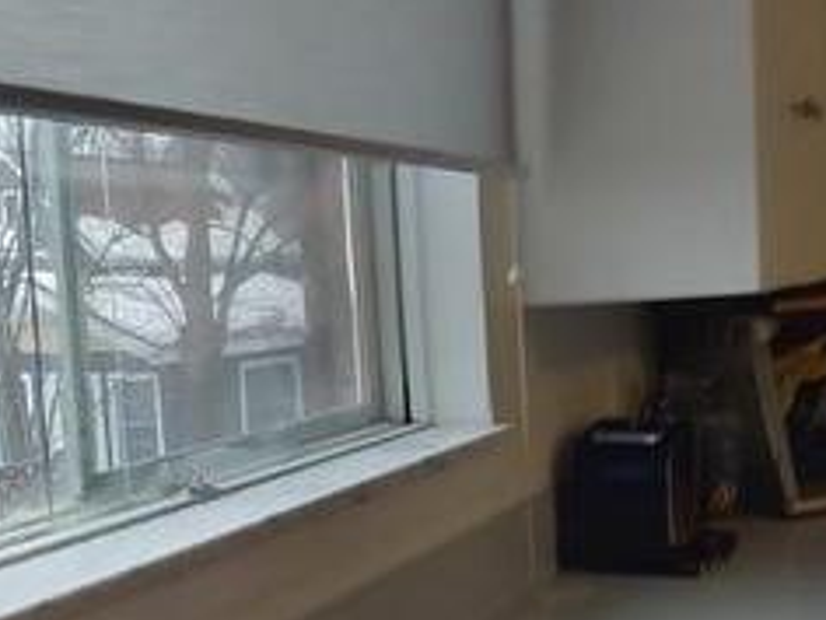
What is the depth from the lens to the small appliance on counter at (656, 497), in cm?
173.9
